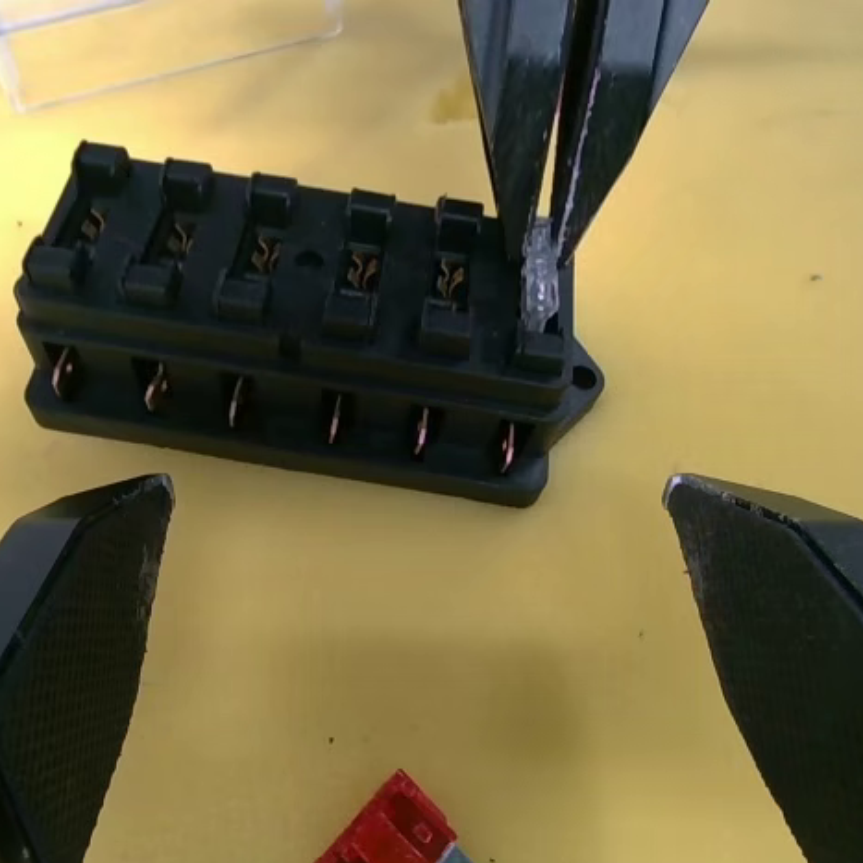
How wide does the fuse box measure? Measure in cm. Reply in plain English.
The fuse box is roughly 5.1cm across.
Please tell me how long the fuse box is. Measure in cm. Reply in plain English.
The object referred to as the fuse box is roughly 10.8cm long.
Looking at this photo, what's the depth of the red fuse? Measure in cm. Reply in plain English.
The picture puts the red fuse at a depth of 11.1cm.
